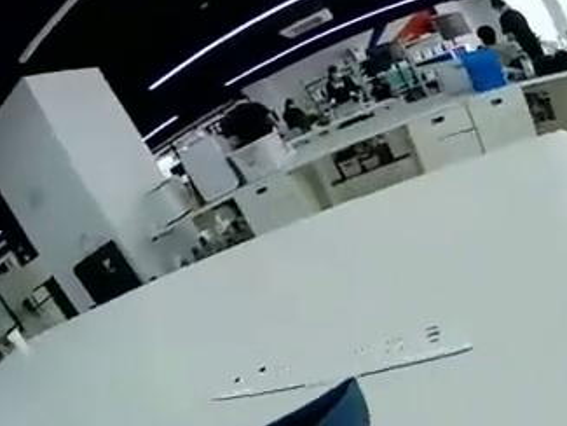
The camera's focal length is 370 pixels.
Between the thin pale strip at (344, 365) and the spot at pixel (14, 206), the object deeper in the scene is the spot at pixel (14, 206).
Taking depth into account, the thin pale strip at (344, 365) and the spot at pixel (96, 374) are 52.2 centimetres apart.
Between the spot at pixel (430, 100) and the spot at pixel (318, 63), the lens is nearest to the spot at pixel (430, 100).
